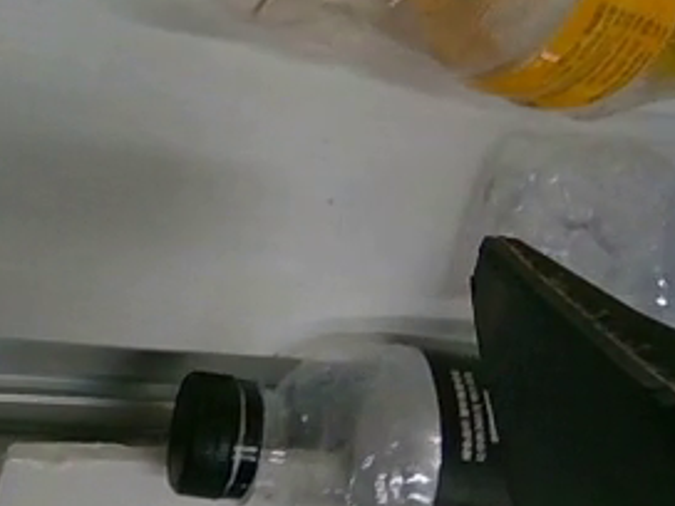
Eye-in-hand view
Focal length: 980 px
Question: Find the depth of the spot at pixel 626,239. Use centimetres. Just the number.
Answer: 24.8

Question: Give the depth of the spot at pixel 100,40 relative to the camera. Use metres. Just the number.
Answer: 0.200

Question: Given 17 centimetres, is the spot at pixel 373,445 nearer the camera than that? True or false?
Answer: false

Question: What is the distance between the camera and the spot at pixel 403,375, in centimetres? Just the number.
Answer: 26.2

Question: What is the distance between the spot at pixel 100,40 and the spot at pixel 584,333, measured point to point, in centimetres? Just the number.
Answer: 13.1

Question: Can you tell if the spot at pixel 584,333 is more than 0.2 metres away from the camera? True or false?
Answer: false

